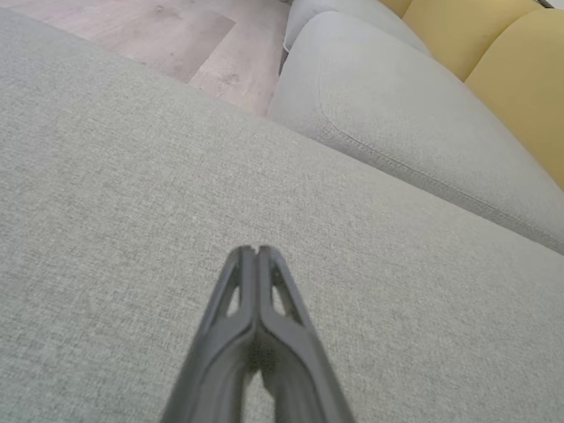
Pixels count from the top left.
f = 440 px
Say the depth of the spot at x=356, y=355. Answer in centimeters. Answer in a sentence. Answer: Seen from the camera, the spot at x=356, y=355 lies at a depth of 20.2 centimeters.
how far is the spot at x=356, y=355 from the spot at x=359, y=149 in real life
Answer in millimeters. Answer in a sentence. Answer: The distance separating the spot at x=359, y=149 and the spot at x=356, y=355 is roughly 430 millimeters.
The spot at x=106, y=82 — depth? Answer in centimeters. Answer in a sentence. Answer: The camera sees the spot at x=106, y=82 at a depth of 31.6 centimeters.
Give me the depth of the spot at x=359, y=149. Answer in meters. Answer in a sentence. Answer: The distance from the camera to the spot at x=359, y=149 is 0.598 meters.
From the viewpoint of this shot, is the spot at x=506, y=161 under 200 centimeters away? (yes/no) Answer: yes
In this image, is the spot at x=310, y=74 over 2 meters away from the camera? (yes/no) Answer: no
